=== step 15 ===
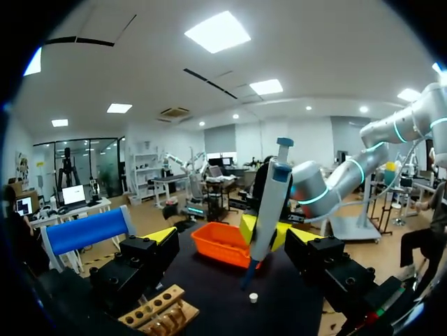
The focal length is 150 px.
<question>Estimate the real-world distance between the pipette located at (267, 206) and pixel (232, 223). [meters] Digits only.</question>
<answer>2.50</answer>
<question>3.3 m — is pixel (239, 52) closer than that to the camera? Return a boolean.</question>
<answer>true</answer>
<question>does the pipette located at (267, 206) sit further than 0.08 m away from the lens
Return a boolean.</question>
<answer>true</answer>
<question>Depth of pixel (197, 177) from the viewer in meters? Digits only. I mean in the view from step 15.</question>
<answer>3.07</answer>
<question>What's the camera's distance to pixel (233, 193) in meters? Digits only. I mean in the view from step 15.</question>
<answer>4.69</answer>
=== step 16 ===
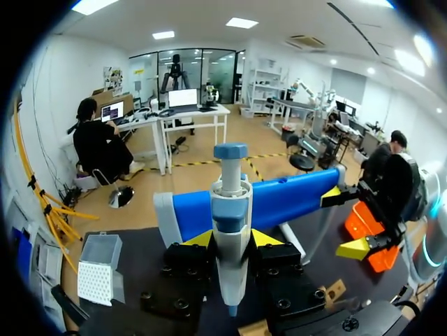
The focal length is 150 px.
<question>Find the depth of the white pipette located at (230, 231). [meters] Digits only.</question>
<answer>0.08</answer>
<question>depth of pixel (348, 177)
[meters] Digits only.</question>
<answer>2.01</answer>
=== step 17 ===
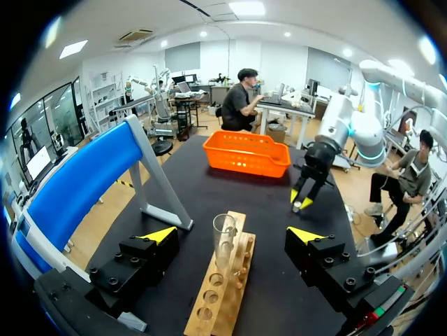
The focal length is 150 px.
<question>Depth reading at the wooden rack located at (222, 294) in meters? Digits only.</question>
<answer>0.16</answer>
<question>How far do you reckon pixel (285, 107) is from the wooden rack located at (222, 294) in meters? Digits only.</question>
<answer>1.74</answer>
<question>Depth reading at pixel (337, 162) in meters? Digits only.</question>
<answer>1.84</answer>
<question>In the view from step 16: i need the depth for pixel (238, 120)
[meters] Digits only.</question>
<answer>3.65</answer>
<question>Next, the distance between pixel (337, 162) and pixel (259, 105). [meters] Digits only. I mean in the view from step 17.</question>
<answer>1.47</answer>
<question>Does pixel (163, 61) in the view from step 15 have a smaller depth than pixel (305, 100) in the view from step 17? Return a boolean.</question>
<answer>true</answer>
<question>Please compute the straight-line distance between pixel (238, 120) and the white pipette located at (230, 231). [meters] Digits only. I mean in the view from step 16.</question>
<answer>3.86</answer>
